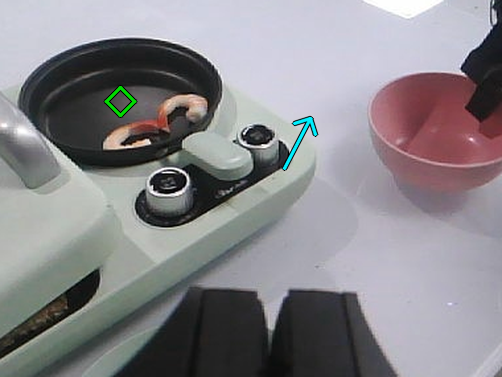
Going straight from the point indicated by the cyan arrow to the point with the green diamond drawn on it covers 19 centimetres.
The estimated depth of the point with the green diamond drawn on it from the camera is 58 centimetres.
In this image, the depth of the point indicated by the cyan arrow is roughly 65 centimetres.
